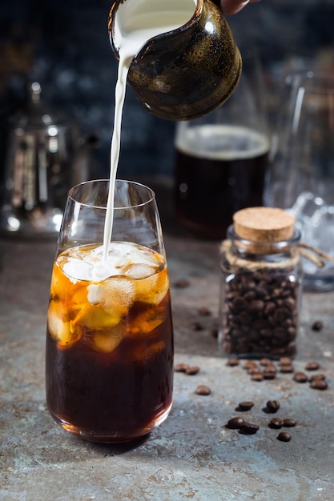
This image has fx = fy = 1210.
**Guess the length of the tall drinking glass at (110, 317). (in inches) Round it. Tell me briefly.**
Best guess, 5 in.

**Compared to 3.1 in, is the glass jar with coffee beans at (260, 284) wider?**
No.

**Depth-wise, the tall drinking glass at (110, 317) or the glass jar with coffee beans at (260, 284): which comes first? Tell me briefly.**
Going with the tall drinking glass.

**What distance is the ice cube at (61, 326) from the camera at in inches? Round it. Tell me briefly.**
It's 25 in away.

